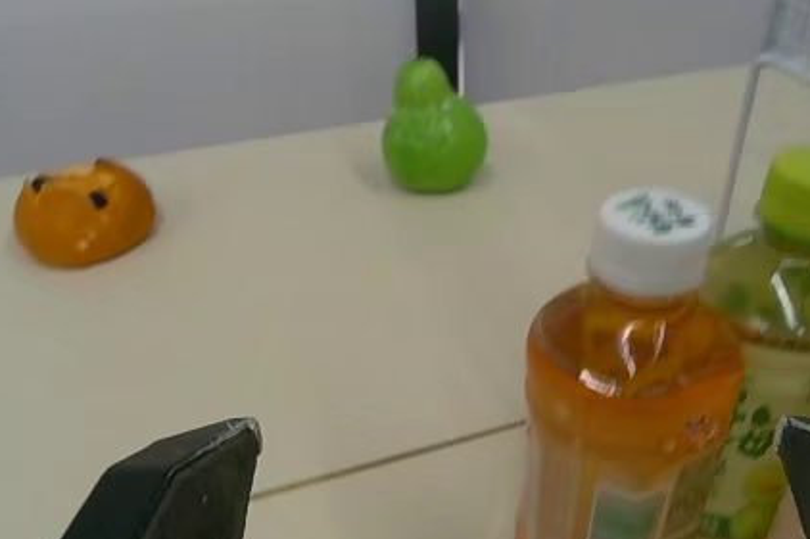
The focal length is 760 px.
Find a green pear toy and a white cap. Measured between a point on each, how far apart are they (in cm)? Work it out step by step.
Green pear toy: pixel (434, 139), depth ≈ 50.2 cm
White cap: pixel (651, 244), depth ≈ 18.6 cm
Offset across the image ≈ 13.7 cm
Depth offset = 50.2 - 18.6 = 31.6 cm
Distance = √(offset across the image² + depth offset²) = √(13.7² + 31.6²) = 34.4 cm
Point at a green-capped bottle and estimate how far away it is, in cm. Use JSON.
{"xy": [801, 296], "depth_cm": 22.0}
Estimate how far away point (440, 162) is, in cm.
50.6
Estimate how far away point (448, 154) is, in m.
0.505
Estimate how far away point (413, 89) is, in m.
0.502
